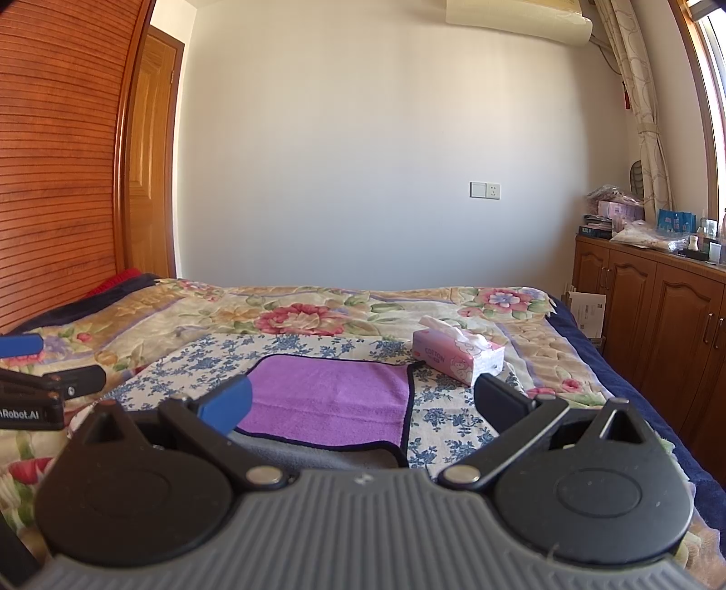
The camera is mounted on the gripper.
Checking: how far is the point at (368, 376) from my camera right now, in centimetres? 56.4 centimetres.
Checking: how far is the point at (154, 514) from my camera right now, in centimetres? 3.9 centimetres.
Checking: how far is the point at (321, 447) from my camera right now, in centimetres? 36.5 centimetres.
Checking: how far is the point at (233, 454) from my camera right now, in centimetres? 6.1 centimetres.
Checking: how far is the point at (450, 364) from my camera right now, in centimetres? 55.6 centimetres.
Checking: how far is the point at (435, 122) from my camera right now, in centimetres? 163.7 centimetres.
